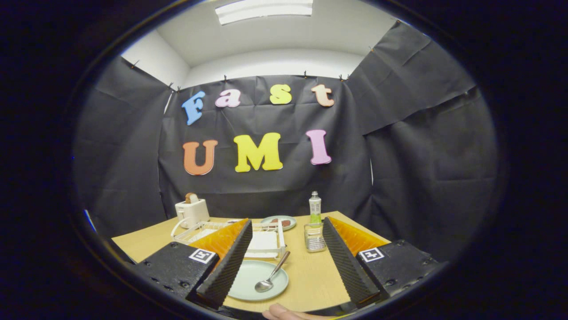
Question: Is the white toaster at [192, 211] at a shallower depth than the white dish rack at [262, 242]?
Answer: No

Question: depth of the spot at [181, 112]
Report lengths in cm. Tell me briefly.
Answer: It's roughly 95.8 cm from the lens.

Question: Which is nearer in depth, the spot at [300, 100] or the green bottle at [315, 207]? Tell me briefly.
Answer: Closer: the green bottle at [315, 207]

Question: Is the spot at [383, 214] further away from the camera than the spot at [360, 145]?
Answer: No

